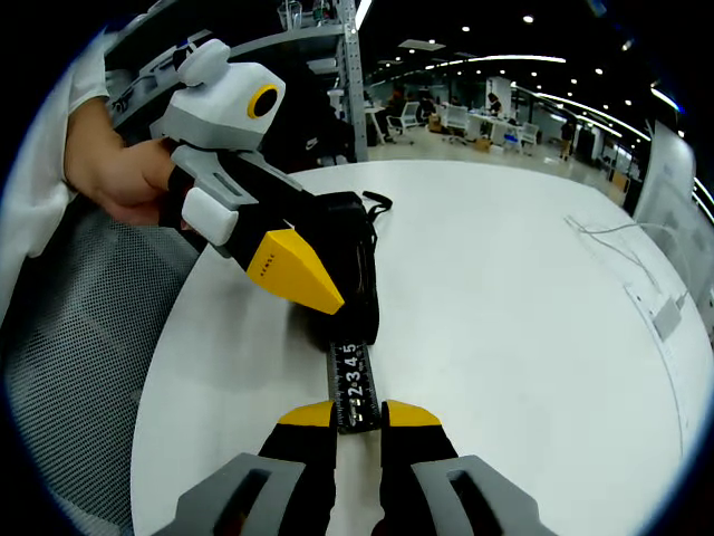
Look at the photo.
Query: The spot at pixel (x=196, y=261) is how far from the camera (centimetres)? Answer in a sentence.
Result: The camera sees the spot at pixel (x=196, y=261) at a depth of 25.7 centimetres.
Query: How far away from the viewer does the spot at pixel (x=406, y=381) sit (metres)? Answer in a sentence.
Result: Looking through the camera, the spot at pixel (x=406, y=381) is about 0.141 metres away.
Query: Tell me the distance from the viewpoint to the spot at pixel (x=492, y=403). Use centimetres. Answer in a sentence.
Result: The depth of the spot at pixel (x=492, y=403) is 12.2 centimetres.
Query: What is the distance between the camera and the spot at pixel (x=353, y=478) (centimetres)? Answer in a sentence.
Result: The spot at pixel (x=353, y=478) is at a depth of 9.9 centimetres.
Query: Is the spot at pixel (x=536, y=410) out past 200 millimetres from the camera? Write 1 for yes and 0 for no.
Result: 0
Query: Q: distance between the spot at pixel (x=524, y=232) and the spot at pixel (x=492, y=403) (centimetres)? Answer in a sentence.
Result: The distance of the spot at pixel (x=524, y=232) from the spot at pixel (x=492, y=403) is about 23.6 centimetres.
